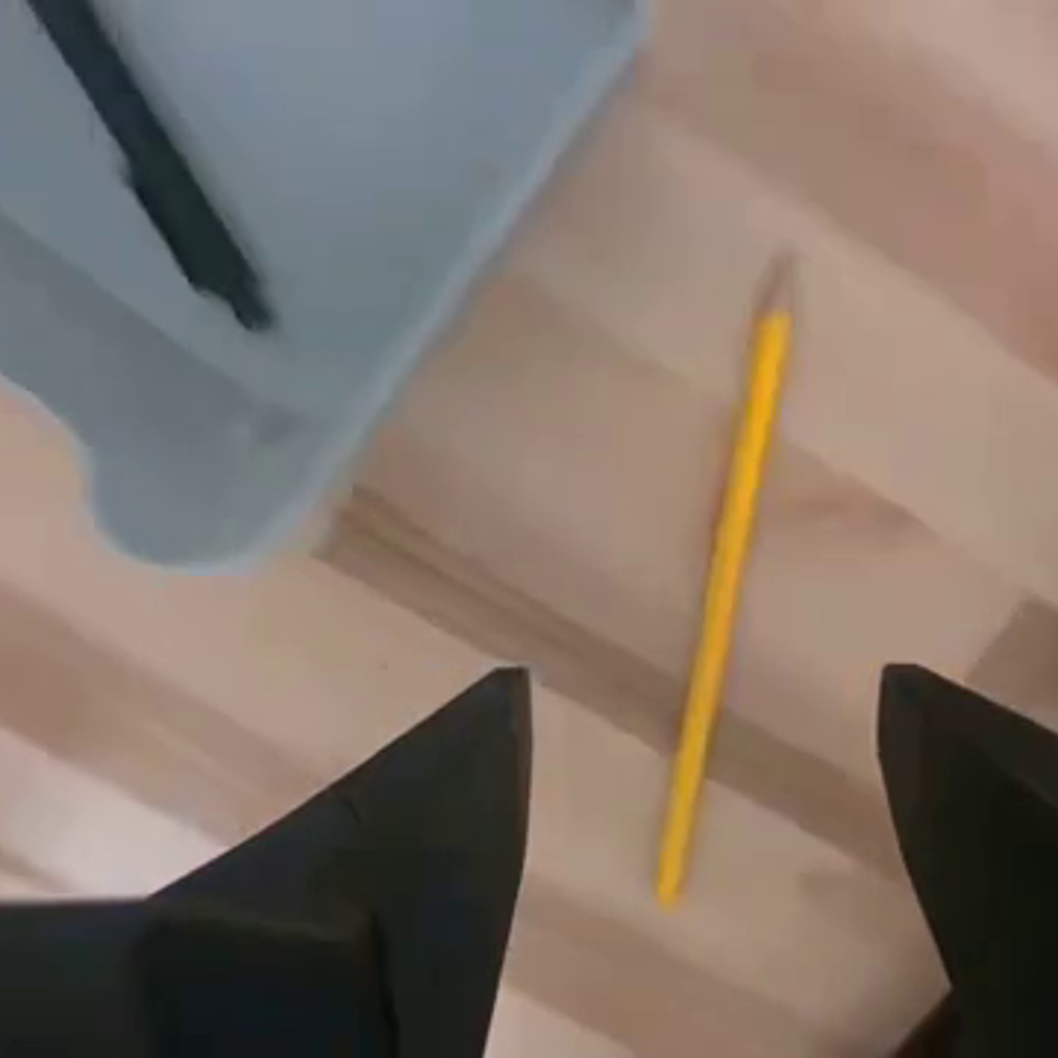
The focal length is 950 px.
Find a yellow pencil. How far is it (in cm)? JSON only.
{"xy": [777, 318], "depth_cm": 21.2}
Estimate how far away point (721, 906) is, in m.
0.26
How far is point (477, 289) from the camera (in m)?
0.21
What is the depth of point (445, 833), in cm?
6.9
